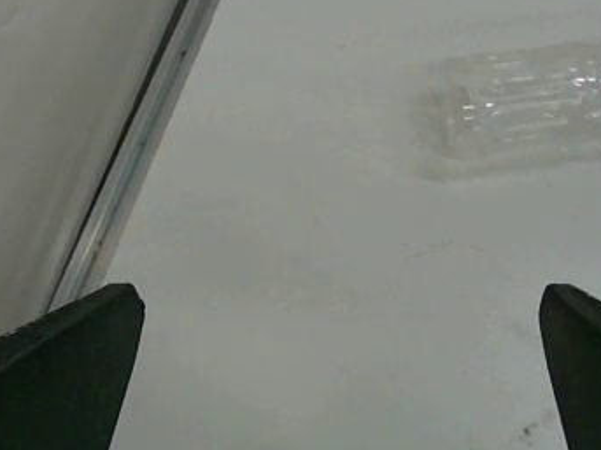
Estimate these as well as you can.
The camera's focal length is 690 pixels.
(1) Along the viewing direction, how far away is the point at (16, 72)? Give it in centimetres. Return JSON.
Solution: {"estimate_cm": 43.6}
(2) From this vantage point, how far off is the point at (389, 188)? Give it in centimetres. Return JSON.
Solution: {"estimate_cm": 44.2}
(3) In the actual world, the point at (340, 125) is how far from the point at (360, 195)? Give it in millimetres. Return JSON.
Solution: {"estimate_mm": 54}
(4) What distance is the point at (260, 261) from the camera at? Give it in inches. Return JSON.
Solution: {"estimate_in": 17.3}
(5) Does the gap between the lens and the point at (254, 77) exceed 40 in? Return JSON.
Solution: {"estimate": false}
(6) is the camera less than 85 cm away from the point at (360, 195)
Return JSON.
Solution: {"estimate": true}
